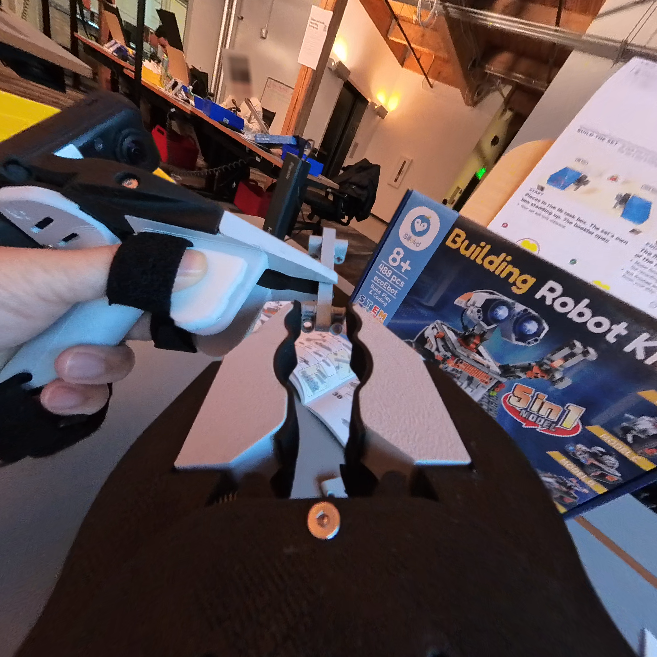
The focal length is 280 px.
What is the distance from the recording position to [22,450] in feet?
0.345

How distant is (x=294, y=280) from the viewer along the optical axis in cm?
16.0

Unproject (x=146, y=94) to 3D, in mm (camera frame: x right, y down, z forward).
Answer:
(-1801, -2317, 2734)

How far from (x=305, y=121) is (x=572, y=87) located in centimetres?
307.1

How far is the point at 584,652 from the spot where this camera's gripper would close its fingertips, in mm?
134

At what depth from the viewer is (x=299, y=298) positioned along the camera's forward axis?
167 millimetres

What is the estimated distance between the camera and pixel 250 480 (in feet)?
0.195

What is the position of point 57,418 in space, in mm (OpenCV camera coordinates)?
(-109, 36, 111)

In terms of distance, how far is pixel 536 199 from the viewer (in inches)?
13.35

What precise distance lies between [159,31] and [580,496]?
14.940 ft

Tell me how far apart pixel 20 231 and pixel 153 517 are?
15.6cm

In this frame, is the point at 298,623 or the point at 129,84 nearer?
the point at 298,623

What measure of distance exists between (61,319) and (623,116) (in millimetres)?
547

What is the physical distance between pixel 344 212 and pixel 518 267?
2.998 metres

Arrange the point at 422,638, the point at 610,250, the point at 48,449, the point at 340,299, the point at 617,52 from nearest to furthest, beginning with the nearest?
the point at 422,638
the point at 48,449
the point at 610,250
the point at 340,299
the point at 617,52

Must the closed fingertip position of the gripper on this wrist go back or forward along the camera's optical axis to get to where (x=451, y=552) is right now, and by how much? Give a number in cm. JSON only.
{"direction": "back", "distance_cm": 10.7}

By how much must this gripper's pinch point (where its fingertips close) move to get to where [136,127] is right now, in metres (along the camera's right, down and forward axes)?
(-0.118, -0.112, 0.018)

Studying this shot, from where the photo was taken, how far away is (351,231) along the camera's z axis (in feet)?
15.487

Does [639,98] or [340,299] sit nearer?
[639,98]

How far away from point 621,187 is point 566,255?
3.41 inches

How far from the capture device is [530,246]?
0.341 meters

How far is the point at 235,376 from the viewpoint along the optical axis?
0.088 metres

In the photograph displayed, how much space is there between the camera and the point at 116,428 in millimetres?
200

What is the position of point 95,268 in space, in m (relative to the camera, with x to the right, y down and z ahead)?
(-0.085, -0.022, 0.101)

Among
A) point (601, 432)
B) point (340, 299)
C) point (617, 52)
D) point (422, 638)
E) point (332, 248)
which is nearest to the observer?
point (422, 638)

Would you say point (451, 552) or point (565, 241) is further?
point (565, 241)

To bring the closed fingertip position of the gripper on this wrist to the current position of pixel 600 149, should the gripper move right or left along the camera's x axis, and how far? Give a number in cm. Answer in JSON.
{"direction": "right", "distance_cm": 31.4}
